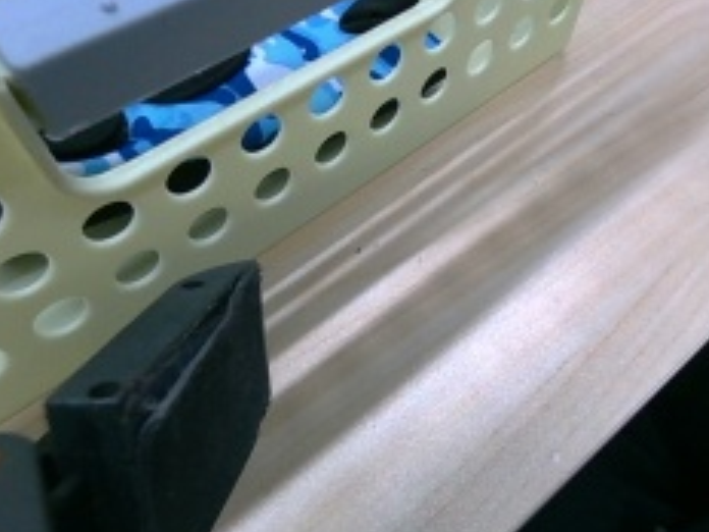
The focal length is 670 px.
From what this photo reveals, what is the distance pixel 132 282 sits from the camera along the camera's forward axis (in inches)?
5.24

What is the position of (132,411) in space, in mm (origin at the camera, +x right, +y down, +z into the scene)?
(-21, 14, 68)

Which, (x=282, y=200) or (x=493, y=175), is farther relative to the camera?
(x=493, y=175)

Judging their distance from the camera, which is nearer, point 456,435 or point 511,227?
point 456,435

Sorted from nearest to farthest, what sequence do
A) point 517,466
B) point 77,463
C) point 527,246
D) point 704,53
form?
point 77,463
point 517,466
point 527,246
point 704,53

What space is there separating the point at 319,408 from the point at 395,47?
7.7cm

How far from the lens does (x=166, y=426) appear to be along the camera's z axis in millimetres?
72

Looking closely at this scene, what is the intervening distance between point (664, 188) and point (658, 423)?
15.1 cm

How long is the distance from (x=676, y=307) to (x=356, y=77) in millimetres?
88

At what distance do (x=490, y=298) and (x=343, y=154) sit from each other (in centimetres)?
4.6

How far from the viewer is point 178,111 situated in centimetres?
14.7

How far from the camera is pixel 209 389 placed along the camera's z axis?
8.1 cm

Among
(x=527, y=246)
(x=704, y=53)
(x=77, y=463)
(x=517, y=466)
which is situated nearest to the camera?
(x=77, y=463)

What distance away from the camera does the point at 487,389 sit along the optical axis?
0.137 m

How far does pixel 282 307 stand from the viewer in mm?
149

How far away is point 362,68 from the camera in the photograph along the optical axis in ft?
0.424

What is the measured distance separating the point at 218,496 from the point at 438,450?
0.057 metres

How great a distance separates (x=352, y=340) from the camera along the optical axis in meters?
0.144

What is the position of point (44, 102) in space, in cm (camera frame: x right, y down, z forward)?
(-3.3, -1.8, 7.8)

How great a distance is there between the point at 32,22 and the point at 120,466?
0.047 metres

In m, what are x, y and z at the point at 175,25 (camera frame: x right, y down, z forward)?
(-0.020, -0.028, 0.081)

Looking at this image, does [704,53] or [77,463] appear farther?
[704,53]

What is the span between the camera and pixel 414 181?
0.166 metres
